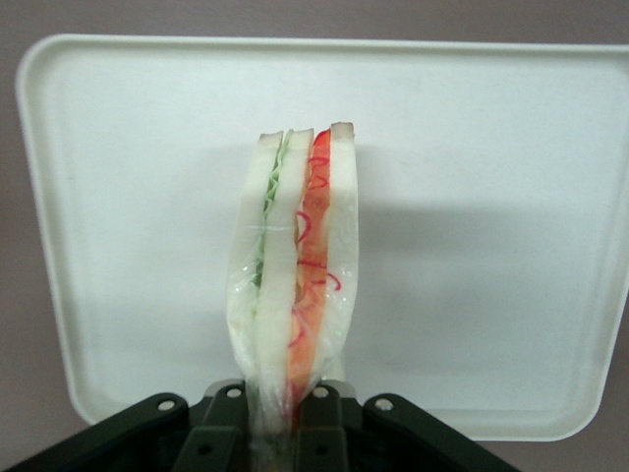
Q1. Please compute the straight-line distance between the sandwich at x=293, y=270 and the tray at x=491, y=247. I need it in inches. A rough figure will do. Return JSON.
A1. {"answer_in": 7}

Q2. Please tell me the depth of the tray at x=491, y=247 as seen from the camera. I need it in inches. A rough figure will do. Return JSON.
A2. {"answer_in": 10}

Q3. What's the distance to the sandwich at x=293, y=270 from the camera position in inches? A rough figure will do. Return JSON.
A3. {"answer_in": 5}

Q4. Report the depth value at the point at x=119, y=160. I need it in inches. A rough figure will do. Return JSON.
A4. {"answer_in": 9}

